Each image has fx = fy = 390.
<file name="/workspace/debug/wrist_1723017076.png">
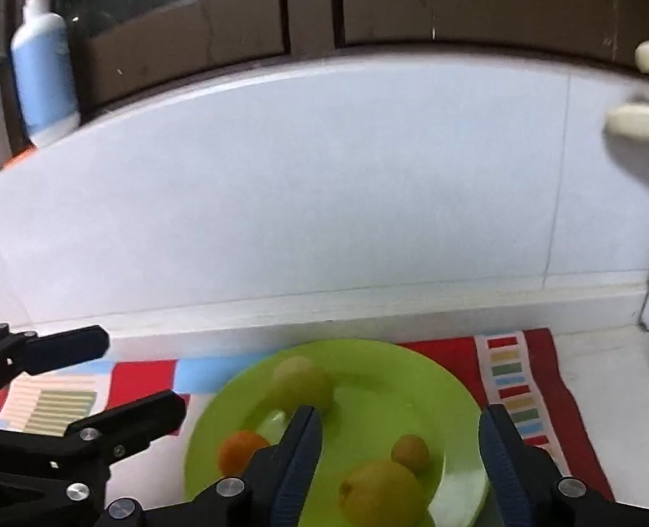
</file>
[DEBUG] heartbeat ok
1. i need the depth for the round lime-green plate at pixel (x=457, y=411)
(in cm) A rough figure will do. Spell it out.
Twenty-five centimetres.
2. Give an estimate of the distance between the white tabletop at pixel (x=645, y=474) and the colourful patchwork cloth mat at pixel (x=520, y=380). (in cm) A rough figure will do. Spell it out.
Fourteen centimetres.
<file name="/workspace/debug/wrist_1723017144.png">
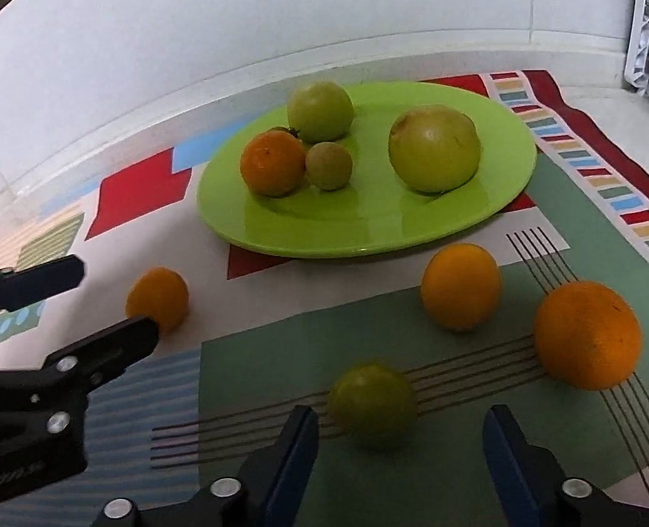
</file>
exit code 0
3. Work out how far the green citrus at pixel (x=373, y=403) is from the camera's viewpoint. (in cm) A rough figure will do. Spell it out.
Eleven centimetres.
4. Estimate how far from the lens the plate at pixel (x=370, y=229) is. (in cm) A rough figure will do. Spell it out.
Eighteen centimetres.
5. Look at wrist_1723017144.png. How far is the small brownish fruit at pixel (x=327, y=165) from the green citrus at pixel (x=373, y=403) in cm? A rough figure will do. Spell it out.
Fourteen centimetres.
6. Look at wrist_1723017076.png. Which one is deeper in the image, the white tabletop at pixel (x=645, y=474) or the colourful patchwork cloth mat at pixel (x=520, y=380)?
The colourful patchwork cloth mat.
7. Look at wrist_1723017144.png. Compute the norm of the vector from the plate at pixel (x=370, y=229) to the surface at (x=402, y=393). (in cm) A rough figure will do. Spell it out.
Nine centimetres.
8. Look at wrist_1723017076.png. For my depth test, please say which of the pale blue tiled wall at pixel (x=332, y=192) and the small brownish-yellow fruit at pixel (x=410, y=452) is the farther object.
The pale blue tiled wall.
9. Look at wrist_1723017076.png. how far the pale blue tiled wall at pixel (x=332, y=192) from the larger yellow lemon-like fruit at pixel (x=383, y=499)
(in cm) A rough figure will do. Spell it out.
Twenty-two centimetres.
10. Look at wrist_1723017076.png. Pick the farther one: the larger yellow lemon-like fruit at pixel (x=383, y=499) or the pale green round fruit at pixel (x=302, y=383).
The pale green round fruit.
